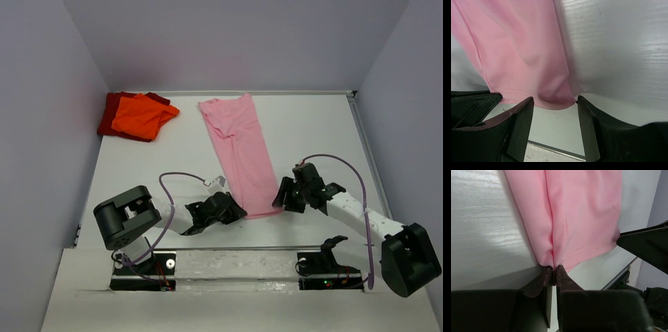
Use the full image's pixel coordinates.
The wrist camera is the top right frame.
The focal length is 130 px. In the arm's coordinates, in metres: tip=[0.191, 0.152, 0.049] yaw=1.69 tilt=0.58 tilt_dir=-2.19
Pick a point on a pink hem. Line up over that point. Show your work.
Pink hem: at (552, 97)
Spot straight below the gripper: (560, 93)
Gap right in the image ≈ -0.009 m
Gap up in the image ≈ -0.008 m
Image right, in the arm's axes = (cos(yaw), sin(yaw)) = (cos(1.69), sin(1.69)) = (-0.119, 0.993)
Image up, in the arm's axes = (-sin(yaw), cos(yaw)) = (-0.993, -0.119)
Move = gap right · image right + gap up · image up = -0.009 · (-0.119, 0.993) + (-0.008) · (-0.993, -0.119) = (0.009, -0.008) m
Target = tip + move = (0.191, 0.152) + (0.009, -0.008) = (0.200, 0.144) m
Length of the move = √(0.009² + (-0.008)²) = 0.012 m
Already lined up (within 0.02 m)? 0.012 < 0.02, so yes
